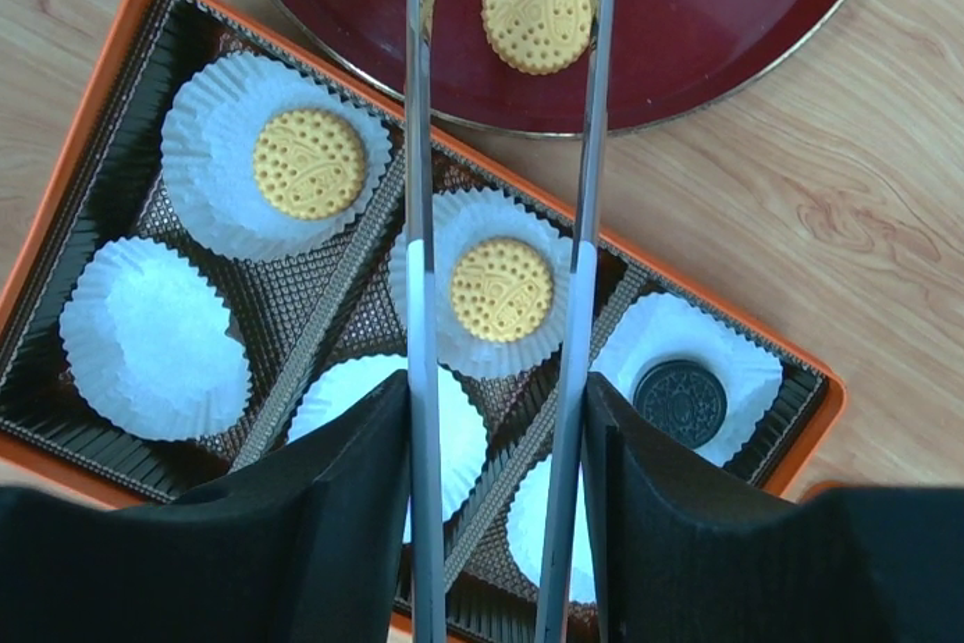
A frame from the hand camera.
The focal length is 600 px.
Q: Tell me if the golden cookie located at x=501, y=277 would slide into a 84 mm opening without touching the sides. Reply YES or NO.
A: YES
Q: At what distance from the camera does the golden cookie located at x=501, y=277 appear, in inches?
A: Around 10.9 in
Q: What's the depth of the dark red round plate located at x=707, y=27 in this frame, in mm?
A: Around 270 mm
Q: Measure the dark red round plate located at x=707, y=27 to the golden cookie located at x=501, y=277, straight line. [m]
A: Around 0.147 m
